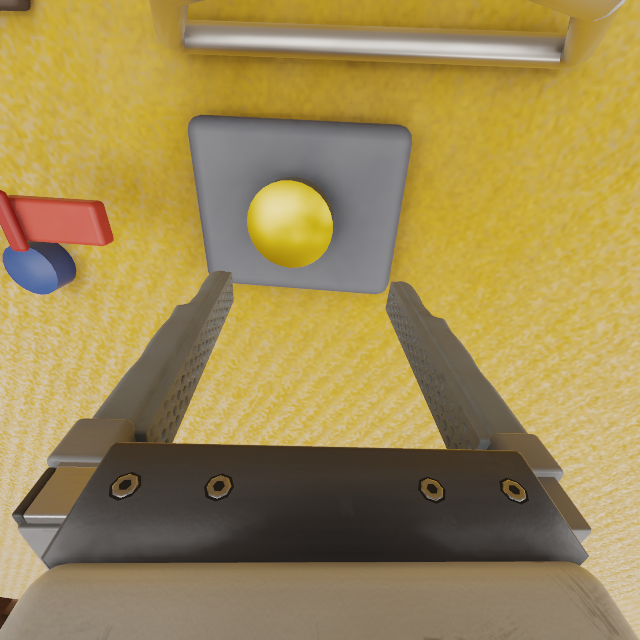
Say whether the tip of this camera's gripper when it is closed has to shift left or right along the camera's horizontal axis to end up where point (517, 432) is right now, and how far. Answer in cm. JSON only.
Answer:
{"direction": "right", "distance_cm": 5.5}

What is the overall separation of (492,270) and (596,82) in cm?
12.7

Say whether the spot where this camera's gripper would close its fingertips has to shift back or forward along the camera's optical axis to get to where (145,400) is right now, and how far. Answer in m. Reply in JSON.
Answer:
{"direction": "back", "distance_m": 0.086}

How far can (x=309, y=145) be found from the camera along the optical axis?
0.205 metres

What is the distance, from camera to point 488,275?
26.4 cm

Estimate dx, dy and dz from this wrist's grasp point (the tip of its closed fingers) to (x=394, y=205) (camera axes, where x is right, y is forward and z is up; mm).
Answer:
(56, 53, 64)

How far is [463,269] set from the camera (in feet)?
0.864

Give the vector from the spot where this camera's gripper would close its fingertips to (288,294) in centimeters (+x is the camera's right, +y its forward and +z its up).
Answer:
(-2.4, 12.1, 0.8)

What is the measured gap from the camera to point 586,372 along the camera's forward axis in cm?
30.4

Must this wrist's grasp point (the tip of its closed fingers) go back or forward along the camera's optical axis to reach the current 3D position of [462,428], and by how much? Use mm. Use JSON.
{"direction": "back", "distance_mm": 80}

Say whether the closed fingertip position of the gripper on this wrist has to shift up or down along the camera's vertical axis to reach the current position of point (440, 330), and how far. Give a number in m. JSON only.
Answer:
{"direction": "down", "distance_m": 0.019}

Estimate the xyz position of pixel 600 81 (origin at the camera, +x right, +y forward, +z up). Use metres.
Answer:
(0.172, 0.196, 0.146)

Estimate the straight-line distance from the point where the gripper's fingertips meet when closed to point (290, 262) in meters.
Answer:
0.058

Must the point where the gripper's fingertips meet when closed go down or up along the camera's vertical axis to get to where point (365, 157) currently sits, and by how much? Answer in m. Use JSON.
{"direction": "up", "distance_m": 0.090}

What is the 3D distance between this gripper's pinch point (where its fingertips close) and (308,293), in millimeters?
120

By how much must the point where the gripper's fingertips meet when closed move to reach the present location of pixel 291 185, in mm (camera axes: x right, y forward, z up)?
(-13, 25, 66)

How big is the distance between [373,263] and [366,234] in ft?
0.076

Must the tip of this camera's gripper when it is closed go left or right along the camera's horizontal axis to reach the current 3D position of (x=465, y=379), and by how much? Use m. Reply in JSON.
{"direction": "right", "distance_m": 0.050}

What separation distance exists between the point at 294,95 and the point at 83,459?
0.766 feet

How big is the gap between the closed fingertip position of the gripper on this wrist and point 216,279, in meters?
0.048
